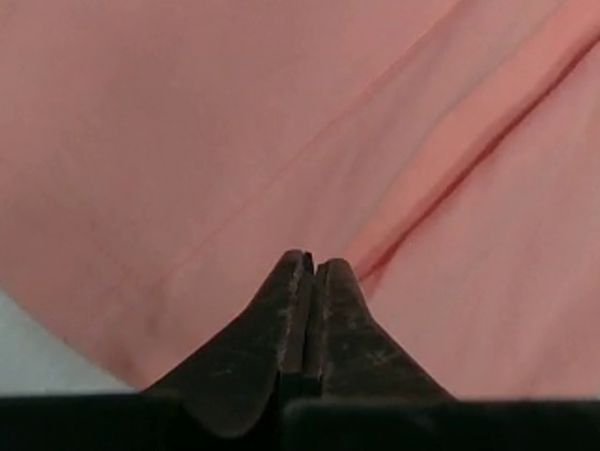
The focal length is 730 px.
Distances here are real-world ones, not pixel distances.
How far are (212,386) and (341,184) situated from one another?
0.436 ft

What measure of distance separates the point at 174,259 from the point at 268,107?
0.05 meters

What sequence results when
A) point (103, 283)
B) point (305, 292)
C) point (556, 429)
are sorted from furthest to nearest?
1. point (103, 283)
2. point (305, 292)
3. point (556, 429)

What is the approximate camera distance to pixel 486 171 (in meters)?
0.22

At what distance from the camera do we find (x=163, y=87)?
0.20 metres

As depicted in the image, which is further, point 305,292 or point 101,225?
point 101,225

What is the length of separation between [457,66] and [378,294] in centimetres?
7.2

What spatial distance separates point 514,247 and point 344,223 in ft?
0.19

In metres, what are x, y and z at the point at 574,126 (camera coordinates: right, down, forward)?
(0.087, -0.031, 0.225)

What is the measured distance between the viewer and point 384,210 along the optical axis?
21.8 cm

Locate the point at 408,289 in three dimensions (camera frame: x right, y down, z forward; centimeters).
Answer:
(3.3, 1.9, 22.0)

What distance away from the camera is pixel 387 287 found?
0.712ft

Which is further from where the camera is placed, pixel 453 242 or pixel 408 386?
pixel 453 242

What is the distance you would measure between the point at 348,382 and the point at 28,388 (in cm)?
15.6

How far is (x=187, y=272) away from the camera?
0.20 m

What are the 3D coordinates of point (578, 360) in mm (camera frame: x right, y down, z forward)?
(93, 45, 240)

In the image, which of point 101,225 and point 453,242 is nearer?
point 101,225

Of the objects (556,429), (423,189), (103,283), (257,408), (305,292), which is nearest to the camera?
(556,429)

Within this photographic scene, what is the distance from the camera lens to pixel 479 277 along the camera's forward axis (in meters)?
0.23

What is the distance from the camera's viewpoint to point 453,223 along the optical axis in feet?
0.72

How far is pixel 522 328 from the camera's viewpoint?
0.770 ft

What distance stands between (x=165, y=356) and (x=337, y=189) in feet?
0.22

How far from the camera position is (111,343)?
196 mm
